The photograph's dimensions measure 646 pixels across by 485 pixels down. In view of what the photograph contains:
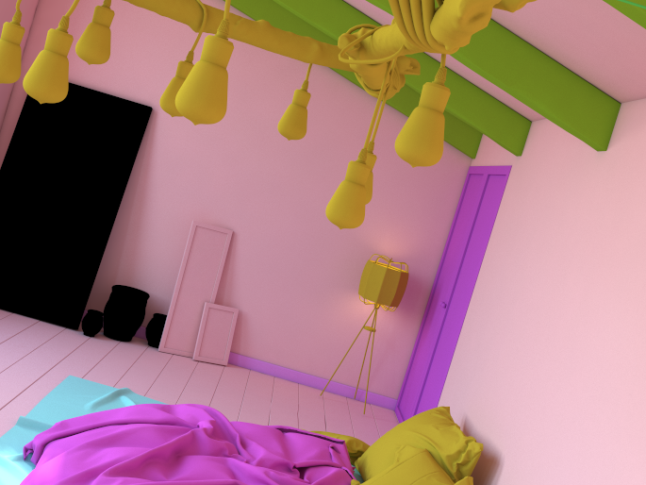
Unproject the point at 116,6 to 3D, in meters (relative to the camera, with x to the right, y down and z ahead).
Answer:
(-2.00, -2.29, 8.09)

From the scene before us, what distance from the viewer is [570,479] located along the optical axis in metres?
3.89

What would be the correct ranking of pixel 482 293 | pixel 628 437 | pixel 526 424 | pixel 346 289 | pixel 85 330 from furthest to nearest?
pixel 346 289 → pixel 85 330 → pixel 482 293 → pixel 526 424 → pixel 628 437

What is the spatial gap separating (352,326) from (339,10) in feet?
11.0

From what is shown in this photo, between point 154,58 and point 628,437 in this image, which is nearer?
point 628,437

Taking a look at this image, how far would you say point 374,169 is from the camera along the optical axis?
27.2 ft

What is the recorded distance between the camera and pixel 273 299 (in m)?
8.38

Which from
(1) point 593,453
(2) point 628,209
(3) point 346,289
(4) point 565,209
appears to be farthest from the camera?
(3) point 346,289

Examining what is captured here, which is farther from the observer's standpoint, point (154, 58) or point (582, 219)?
point (154, 58)

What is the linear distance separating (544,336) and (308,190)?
3934mm

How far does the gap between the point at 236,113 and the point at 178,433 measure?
4.06m

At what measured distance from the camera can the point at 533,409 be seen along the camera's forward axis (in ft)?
15.2

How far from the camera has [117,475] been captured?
415 centimetres

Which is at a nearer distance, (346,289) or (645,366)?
(645,366)

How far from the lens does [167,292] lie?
835 centimetres

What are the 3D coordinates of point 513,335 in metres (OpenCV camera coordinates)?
(1.22, 0.60, 5.35)

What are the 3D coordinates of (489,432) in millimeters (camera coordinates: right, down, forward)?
(1048, 1191, 5266)

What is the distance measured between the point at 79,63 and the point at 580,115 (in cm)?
528

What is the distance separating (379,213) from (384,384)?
172cm

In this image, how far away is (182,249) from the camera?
8308 mm

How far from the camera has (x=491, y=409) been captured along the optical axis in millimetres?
5359

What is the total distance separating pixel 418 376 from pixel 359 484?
308cm

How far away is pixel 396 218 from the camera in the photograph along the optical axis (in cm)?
834
